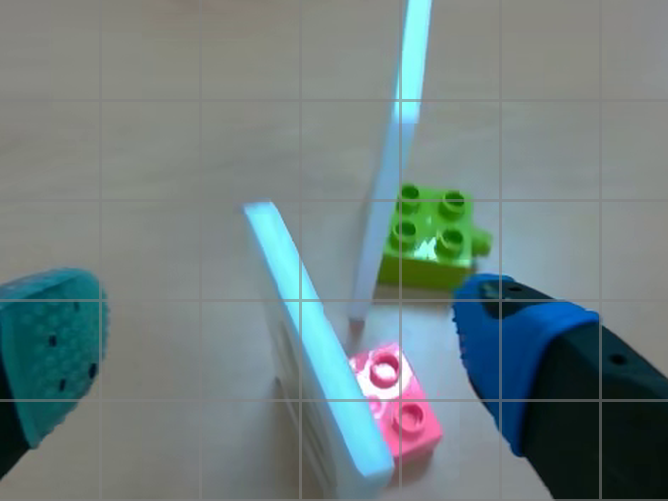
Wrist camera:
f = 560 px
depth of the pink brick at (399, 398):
17 cm
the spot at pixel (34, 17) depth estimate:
31 cm
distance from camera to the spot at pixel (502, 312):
11 cm
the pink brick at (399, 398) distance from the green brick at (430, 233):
6 cm
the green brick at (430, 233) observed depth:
20 cm
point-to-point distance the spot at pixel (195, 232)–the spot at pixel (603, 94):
21 cm
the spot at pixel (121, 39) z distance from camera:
30 cm
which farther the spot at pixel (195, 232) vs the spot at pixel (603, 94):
the spot at pixel (603, 94)
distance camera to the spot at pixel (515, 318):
10 cm
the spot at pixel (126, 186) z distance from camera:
25 cm
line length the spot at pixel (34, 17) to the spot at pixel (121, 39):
5 cm
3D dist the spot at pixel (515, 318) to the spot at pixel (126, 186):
20 cm
